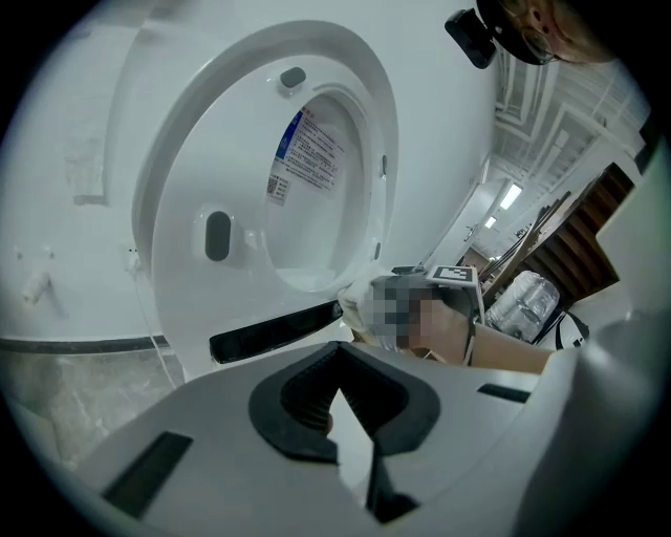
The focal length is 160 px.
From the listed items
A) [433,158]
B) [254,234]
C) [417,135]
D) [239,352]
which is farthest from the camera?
[433,158]

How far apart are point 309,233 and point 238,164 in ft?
0.62

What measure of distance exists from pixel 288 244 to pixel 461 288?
0.871ft

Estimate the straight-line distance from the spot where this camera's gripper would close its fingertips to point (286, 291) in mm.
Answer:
112

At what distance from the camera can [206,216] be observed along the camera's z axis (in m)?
0.10

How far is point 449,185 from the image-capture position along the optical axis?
107.7 cm

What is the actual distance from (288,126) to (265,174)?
11.6 centimetres

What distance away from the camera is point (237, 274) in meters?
0.13

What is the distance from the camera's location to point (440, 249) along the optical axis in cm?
249.2

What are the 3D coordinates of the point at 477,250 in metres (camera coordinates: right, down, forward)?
(4.460, -0.535, 3.999)

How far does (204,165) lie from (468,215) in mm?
3127

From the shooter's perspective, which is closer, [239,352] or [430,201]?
[239,352]

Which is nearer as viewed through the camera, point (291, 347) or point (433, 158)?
point (291, 347)

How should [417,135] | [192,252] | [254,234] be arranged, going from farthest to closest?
1. [417,135]
2. [254,234]
3. [192,252]

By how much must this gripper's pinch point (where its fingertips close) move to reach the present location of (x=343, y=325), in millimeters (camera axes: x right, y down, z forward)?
(11, 98, 283)

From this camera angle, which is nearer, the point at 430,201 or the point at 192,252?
the point at 192,252

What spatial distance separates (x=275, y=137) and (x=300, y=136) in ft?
0.32

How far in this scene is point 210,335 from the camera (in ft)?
0.53

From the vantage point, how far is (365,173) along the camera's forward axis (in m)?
0.27

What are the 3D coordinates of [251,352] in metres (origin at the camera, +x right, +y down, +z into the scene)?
(-0.126, 0.128, 0.202)

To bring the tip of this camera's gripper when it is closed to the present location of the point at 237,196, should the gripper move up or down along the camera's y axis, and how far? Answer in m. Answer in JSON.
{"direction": "up", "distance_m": 0.113}

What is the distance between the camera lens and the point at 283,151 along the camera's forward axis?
0.19m

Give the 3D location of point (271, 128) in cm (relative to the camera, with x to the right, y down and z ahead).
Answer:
(-6.1, -13.1, 11.4)

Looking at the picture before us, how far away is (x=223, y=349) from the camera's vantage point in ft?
0.57

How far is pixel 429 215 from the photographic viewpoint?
118.5cm

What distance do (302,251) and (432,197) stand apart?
3.807 ft

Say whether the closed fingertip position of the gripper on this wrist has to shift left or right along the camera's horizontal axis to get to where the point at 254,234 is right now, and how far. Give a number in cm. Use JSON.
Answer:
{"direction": "left", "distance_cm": 8.3}
